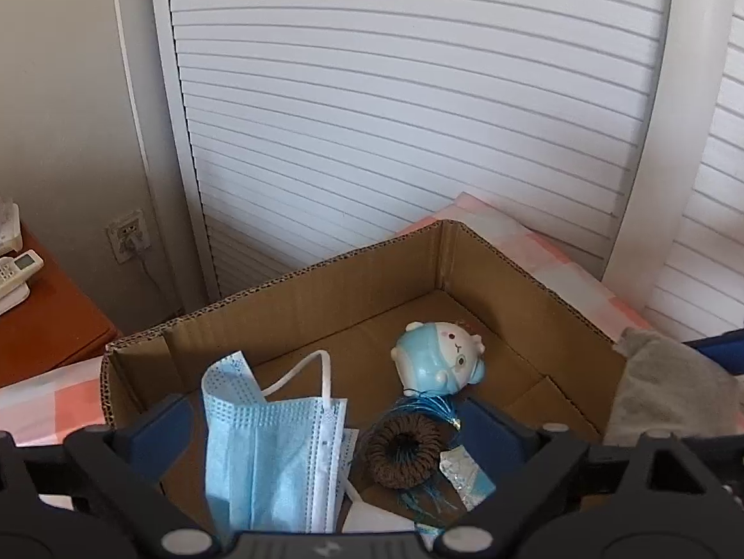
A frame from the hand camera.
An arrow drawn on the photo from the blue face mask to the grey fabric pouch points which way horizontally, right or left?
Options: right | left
right
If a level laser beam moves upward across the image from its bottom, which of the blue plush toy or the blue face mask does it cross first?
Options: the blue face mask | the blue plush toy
the blue face mask
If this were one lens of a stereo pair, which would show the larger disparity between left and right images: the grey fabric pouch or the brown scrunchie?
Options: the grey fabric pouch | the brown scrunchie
the grey fabric pouch
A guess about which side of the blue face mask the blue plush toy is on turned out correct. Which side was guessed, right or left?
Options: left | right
right
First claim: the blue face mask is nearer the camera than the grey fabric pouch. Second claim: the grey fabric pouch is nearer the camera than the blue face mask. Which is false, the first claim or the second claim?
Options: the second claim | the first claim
the first claim
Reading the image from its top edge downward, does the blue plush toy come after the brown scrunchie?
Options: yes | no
no
